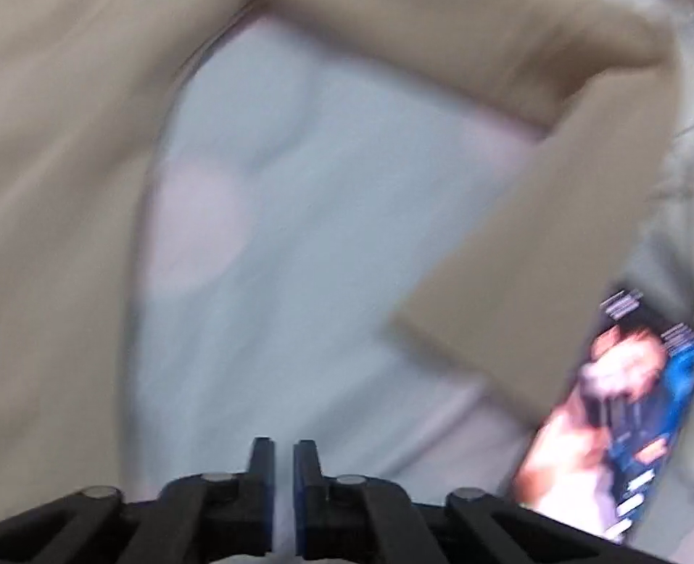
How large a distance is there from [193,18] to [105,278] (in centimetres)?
13.4

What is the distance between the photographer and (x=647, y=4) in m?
0.262

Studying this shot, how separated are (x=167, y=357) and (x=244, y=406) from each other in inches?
1.52

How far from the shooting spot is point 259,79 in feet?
0.860

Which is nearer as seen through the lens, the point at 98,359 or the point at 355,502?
the point at 355,502

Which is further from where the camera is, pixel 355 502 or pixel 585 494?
pixel 585 494

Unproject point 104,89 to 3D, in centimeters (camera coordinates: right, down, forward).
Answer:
(-10.7, -9.0, 21.8)

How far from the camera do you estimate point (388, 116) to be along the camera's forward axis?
0.861 ft

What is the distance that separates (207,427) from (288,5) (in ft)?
0.705

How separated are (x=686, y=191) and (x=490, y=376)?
0.148m

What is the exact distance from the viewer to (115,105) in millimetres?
220

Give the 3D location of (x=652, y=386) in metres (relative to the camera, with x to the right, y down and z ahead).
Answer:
(0.149, 0.047, 0.230)

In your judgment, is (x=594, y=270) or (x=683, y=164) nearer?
(x=594, y=270)

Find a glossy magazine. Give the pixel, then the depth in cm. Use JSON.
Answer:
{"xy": [615, 415], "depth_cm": 22.4}

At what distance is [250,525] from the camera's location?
0.082 m

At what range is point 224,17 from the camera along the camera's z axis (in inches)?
9.88

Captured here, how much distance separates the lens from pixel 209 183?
0.242m

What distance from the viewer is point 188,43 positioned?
0.242 m
